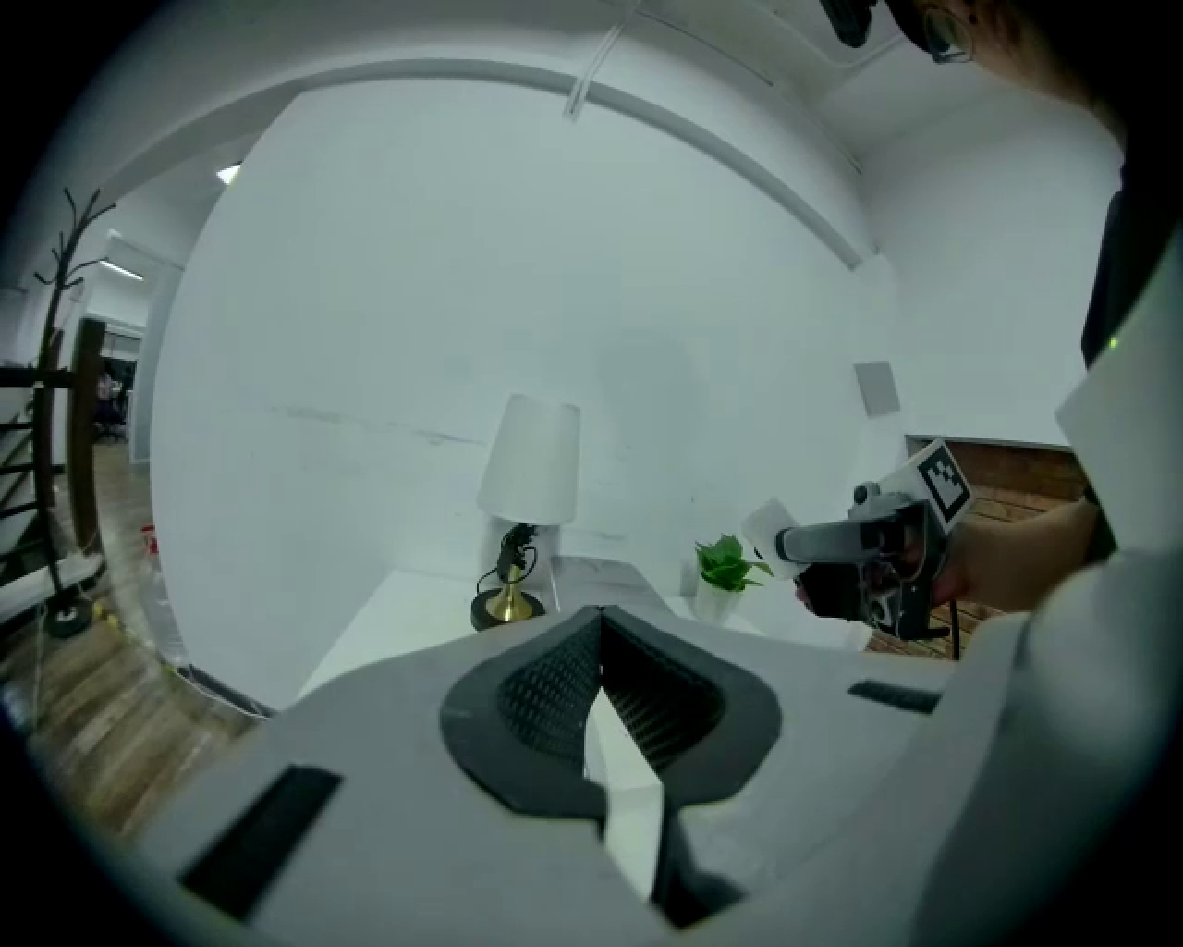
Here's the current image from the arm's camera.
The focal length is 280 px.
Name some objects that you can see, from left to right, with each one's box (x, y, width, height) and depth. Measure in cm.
- white table lamp: [471, 394, 109, 237], 37.5 cm
- green potted plant: [693, 535, 80, 90], 55.2 cm

